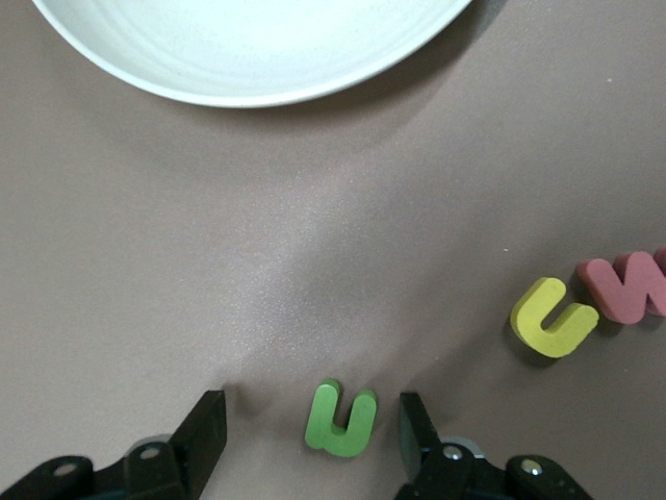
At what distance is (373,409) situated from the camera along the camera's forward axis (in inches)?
5.71

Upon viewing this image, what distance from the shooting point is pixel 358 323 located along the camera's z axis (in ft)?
0.502

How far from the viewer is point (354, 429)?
0.145 metres

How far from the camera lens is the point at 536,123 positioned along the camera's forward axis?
0.485 feet

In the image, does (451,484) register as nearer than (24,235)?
Yes

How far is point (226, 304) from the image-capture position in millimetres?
159

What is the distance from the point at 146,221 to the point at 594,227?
172mm

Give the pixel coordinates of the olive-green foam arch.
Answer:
(348,442)

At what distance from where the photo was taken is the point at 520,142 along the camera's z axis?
148 mm

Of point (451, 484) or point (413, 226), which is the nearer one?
point (451, 484)

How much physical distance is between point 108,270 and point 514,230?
16.0 centimetres

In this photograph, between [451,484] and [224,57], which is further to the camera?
[224,57]

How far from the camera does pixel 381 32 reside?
5.68 inches

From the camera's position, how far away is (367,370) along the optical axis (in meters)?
0.152

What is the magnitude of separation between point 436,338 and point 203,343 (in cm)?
9.0

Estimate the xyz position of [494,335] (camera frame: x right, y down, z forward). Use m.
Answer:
(0.058, 0.030, 0.147)

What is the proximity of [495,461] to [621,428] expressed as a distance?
0.045 m

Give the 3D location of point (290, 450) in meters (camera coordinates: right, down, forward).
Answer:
(-0.017, 0.075, 0.154)
